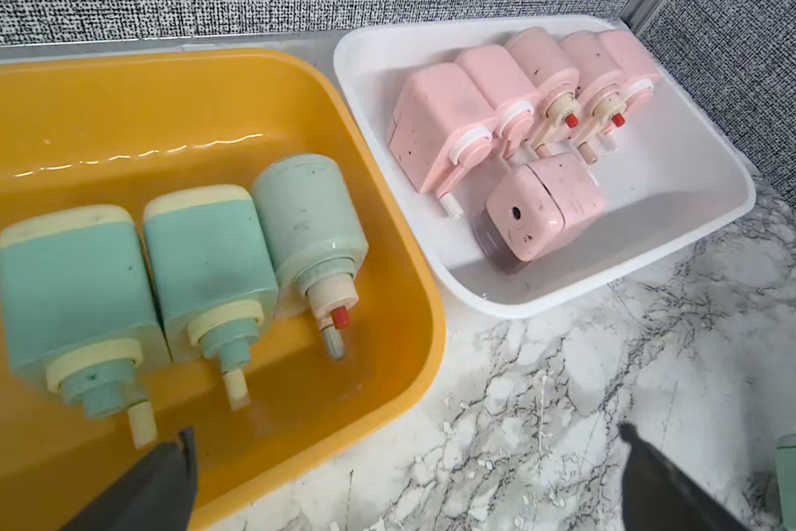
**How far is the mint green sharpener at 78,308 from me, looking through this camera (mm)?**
185

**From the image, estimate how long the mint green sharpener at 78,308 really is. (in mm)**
86

